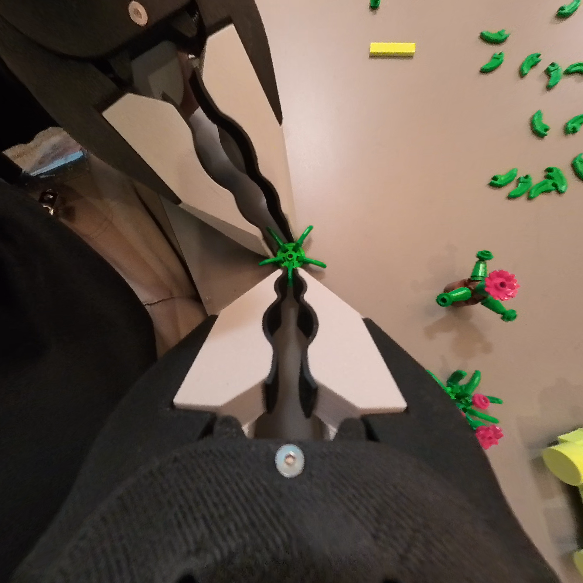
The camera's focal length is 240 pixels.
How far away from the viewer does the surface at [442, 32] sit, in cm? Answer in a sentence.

The surface at [442, 32] appears at a camera distance of 18.1 cm.

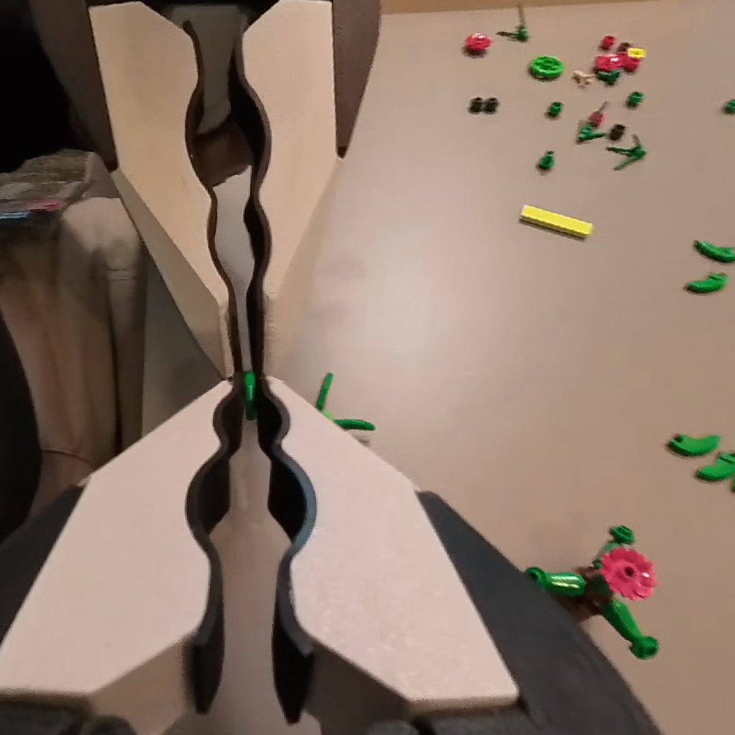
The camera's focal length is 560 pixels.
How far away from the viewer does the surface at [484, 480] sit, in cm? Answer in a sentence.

The surface at [484, 480] appears at a camera distance of 22.5 cm.

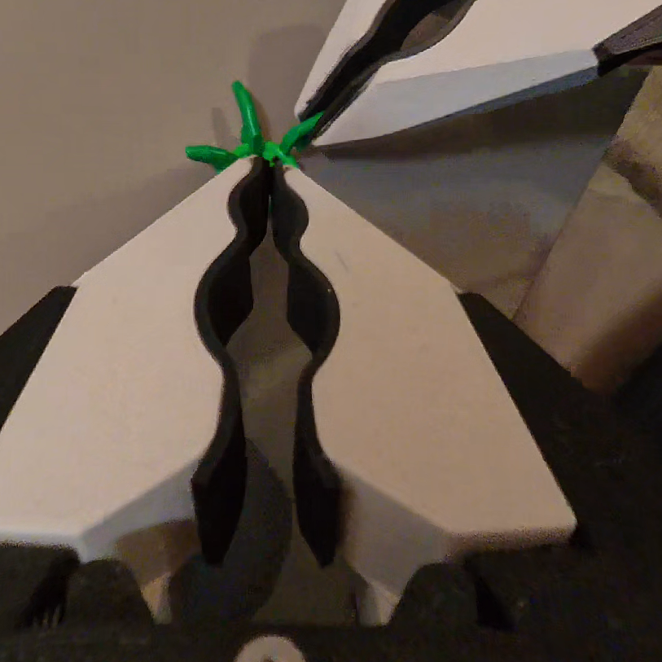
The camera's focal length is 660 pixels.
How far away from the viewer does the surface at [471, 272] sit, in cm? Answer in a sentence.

The surface at [471, 272] appears at a camera distance of 18.7 cm.

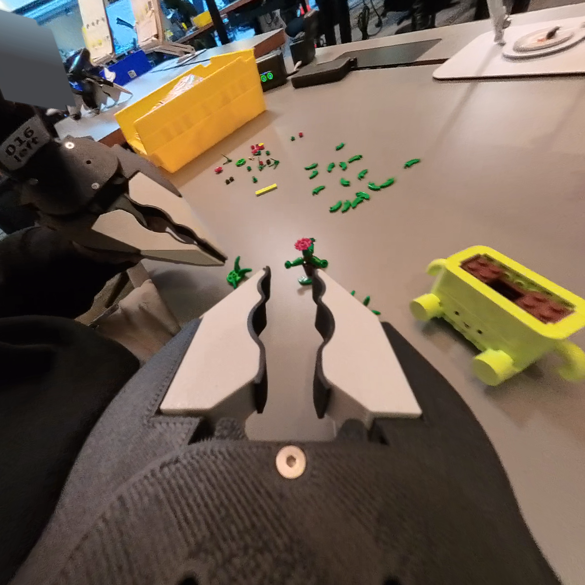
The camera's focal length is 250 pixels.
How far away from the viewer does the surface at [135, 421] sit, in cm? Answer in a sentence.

The surface at [135, 421] appears at a camera distance of 6.0 cm.

